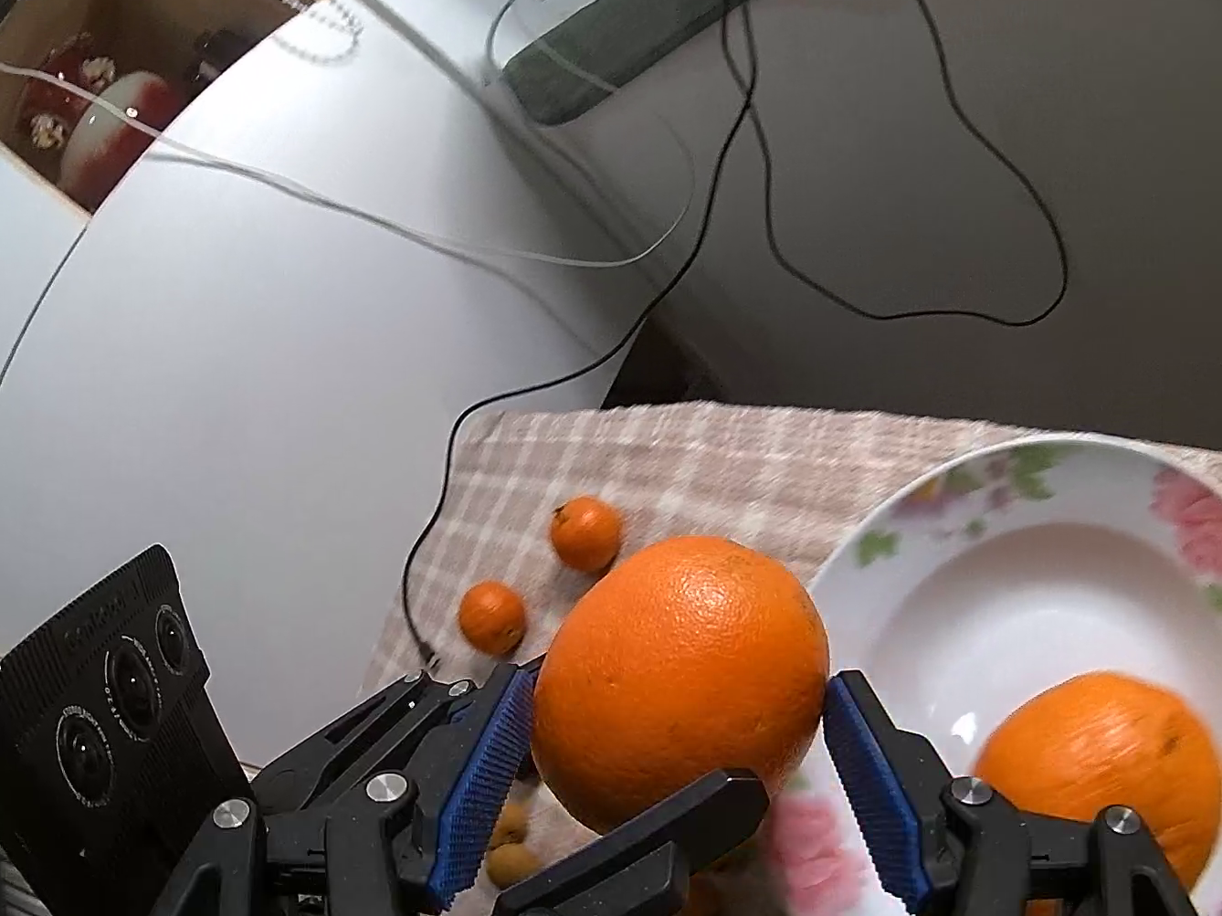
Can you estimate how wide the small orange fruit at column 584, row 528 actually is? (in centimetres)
3.6 centimetres
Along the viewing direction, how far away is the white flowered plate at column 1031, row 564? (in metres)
0.155 metres
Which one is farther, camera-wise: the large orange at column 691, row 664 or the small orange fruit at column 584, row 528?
the small orange fruit
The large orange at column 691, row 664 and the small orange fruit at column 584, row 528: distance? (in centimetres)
17.6 centimetres
